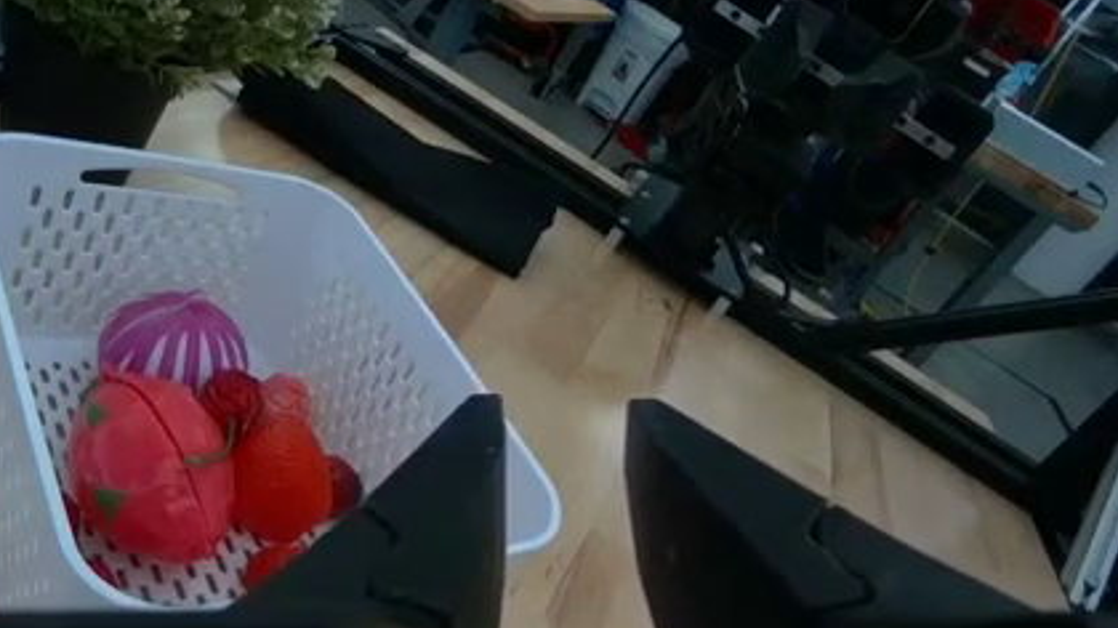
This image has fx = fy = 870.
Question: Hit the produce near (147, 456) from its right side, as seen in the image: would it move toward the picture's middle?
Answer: No

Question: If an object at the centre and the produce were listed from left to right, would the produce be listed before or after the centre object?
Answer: Before

